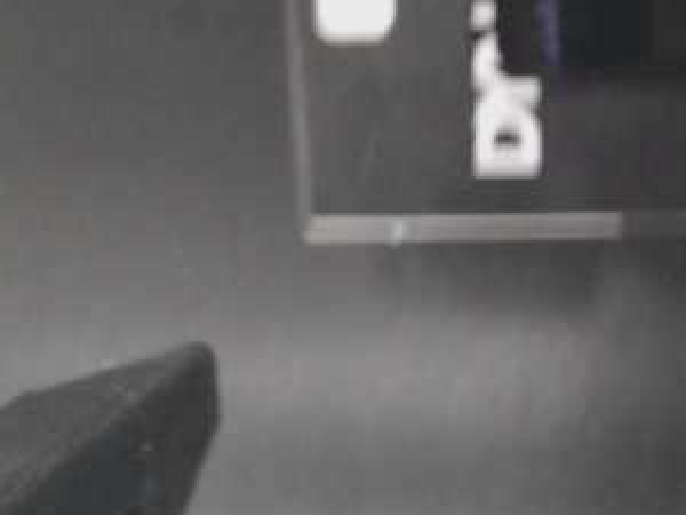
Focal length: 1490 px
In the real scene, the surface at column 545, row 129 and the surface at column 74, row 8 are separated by 92 millimeters, point to point.
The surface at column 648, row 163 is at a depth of 151 millimeters.
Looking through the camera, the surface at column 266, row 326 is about 219 millimeters away.
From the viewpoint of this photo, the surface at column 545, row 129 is 153 millimeters away.
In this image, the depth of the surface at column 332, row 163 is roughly 158 millimeters.
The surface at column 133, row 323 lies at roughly 223 millimeters from the camera.
